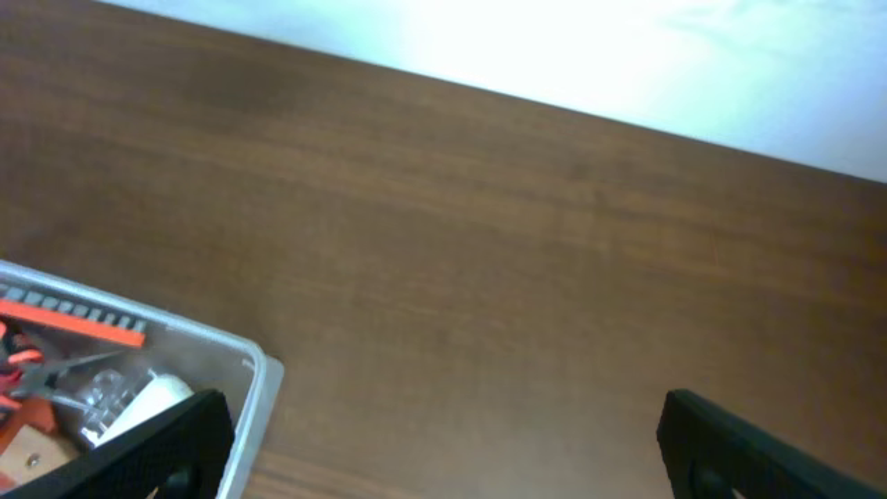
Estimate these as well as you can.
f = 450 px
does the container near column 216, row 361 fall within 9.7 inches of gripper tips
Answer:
No
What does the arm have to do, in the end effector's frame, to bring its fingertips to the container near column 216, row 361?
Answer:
Left 7.6 inches, down 6.9 inches, forward 9.3 inches
